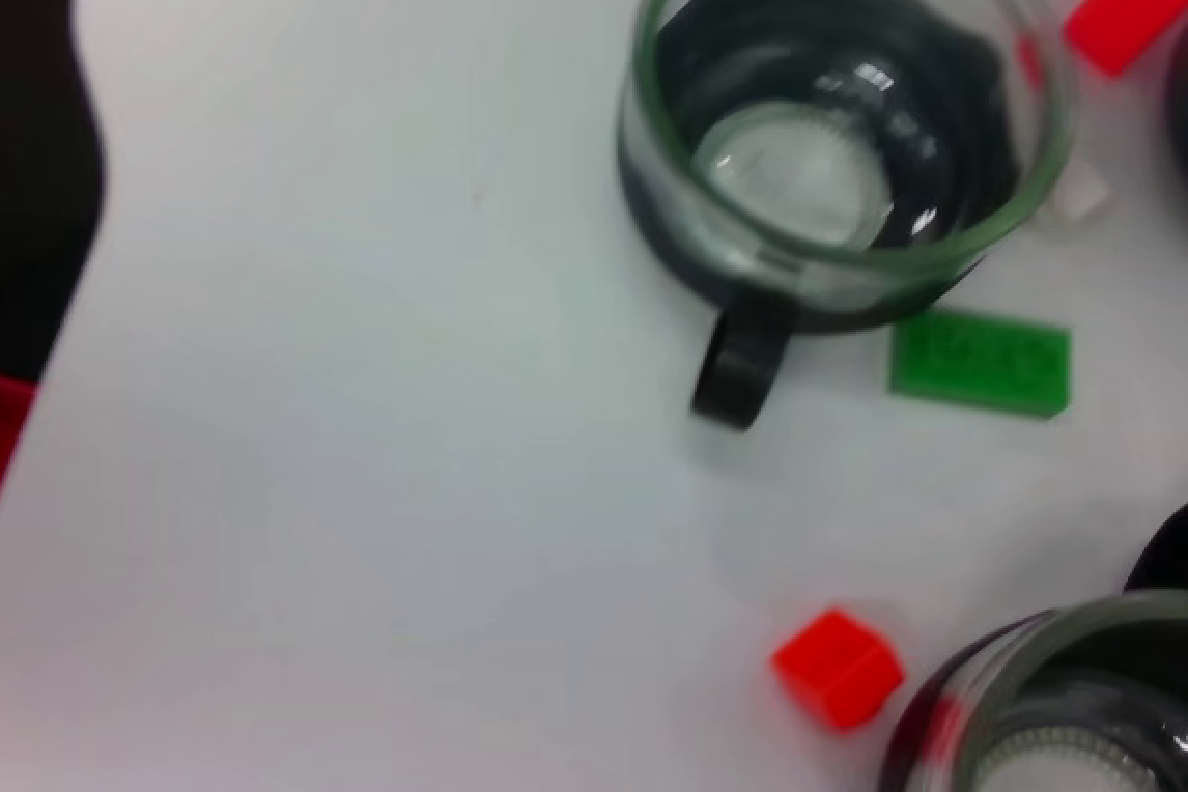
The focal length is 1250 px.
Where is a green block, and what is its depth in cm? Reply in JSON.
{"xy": [981, 363], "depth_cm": 25.0}
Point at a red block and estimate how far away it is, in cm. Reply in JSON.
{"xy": [836, 670], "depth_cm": 22.4}
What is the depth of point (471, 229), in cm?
26.0
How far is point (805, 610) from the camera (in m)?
0.236
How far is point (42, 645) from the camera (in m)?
0.228
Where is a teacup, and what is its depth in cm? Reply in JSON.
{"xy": [826, 131], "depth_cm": 26.7}
